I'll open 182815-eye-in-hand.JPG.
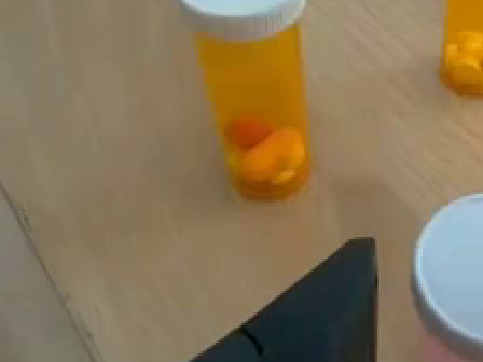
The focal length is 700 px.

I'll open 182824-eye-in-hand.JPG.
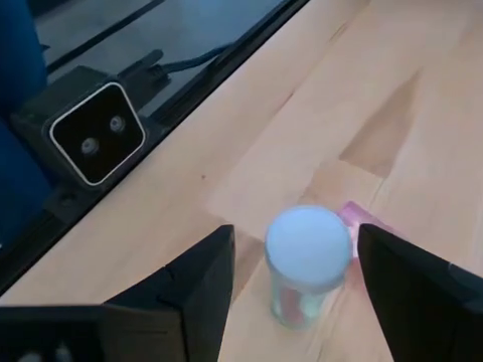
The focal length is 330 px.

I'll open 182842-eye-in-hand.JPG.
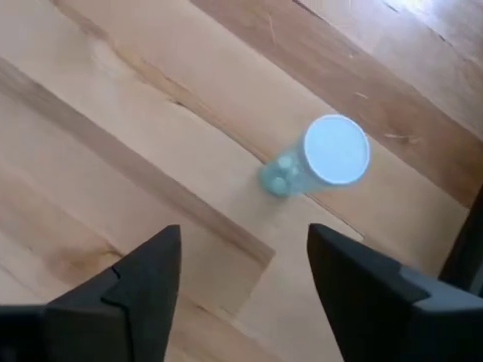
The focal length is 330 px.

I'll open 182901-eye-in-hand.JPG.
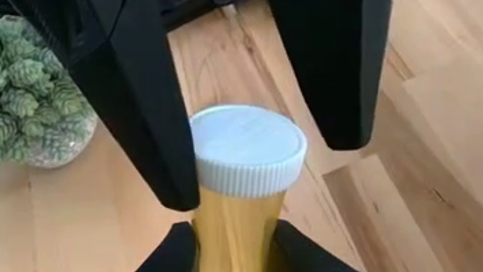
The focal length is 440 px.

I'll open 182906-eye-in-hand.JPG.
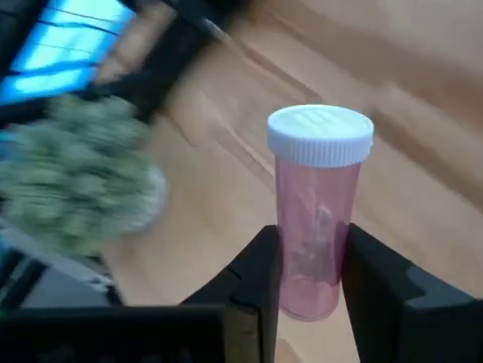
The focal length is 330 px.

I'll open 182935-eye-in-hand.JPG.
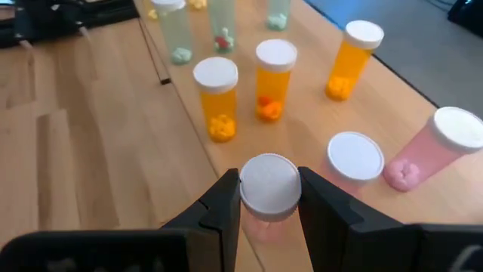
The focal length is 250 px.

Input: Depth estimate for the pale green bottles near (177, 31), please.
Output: I'd estimate 21.1 centimetres.
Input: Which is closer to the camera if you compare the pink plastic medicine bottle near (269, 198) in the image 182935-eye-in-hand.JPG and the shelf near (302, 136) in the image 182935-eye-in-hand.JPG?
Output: It looks like the pink plastic medicine bottle is nearer.
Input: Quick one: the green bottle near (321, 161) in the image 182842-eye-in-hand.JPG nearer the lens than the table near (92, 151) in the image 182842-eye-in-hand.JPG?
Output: Yes.
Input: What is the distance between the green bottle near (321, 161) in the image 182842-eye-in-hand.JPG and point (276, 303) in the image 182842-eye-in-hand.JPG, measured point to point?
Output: Roughly 9.0 centimetres.
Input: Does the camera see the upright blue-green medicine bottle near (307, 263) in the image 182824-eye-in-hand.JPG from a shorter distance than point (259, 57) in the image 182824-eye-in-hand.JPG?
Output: Yes.
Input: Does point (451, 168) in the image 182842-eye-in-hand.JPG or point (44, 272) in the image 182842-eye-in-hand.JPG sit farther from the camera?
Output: It would be point (451, 168) in the image 182842-eye-in-hand.JPG.
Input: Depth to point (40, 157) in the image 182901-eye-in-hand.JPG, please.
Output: 37.3 centimetres, roughly.
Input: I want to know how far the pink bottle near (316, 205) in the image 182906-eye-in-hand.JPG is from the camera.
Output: Estimated at 8.5 centimetres.
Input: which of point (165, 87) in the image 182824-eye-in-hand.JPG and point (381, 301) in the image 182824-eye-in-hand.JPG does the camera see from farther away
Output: point (165, 87) in the image 182824-eye-in-hand.JPG
